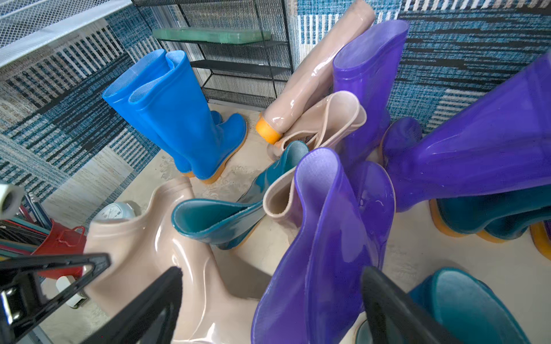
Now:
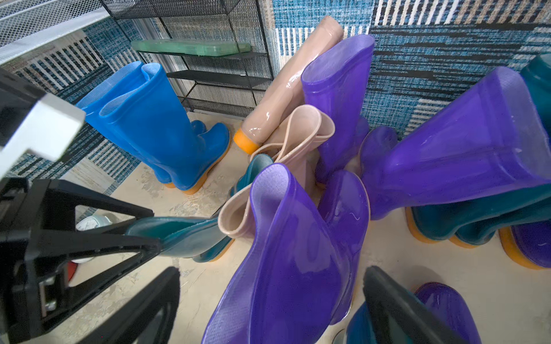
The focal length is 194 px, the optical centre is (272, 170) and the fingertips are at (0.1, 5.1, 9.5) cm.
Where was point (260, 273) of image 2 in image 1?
[313, 256]
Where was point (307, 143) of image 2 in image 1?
[345, 130]
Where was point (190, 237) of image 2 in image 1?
[237, 220]
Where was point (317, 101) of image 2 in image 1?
[349, 89]
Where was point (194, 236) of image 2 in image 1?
[240, 220]
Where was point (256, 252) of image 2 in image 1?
[305, 236]
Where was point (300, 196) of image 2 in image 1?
[345, 181]
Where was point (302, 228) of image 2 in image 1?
[345, 214]
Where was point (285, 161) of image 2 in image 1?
[326, 147]
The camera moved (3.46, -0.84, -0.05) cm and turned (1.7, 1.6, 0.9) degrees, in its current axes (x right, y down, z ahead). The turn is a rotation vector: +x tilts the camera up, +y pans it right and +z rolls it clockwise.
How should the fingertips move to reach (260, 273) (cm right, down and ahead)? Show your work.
Match in image 1: (313, 256)
Lens distortion: small
With the camera's turn undone = (313, 256) rotated by (-1.7, -1.6, -0.9) degrees = (309, 262)
Disparity in x = 309 - 260 = 49 px
Pixels from centre = 309 - 272 = 37 px
Depth = (focal length * move right - pixels from centre * move ahead) / disparity = (194 * 3.46 - 37 * (-0.05)) / 49 = (671.24 - (-1.85)) / 49 = 673.09 / 49 = 13.7 cm
Right of the camera ~ -0.8 cm
Down from the camera ~ 6.8 cm
Offset = (right, down, depth) - fingertips = (-0.8, 6.8, 13.7) - (0.1, 5.1, 9.5) = (-0.9, 1.7, 4.2) cm
Between the fingers? no
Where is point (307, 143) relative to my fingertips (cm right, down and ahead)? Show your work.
Match in image 1: (345, 130)
Lens distortion: small
With the camera's turn undone = (345, 130) rotated by (-1.7, -1.6, -0.9) degrees = (338, 135)
Disparity in x = 338 - 307 = 31 px
Pixels from centre = 338 - 272 = 66 px
Depth = (focal length * move right - pixels from centre * move ahead) / disparity = (194 * 3.46 - 66 * (-0.05)) / 31 = (671.24 - (-3.3)) / 31 = 674.54 / 31 = 21.8 cm
Right of the camera ~ 4.0 cm
Down from the camera ~ -2.8 cm
Offset = (right, down, depth) - fingertips = (4.0, -2.8, 21.8) - (0.1, 5.1, 9.5) = (3.9, -7.9, 12.3) cm
Between the fingers? no
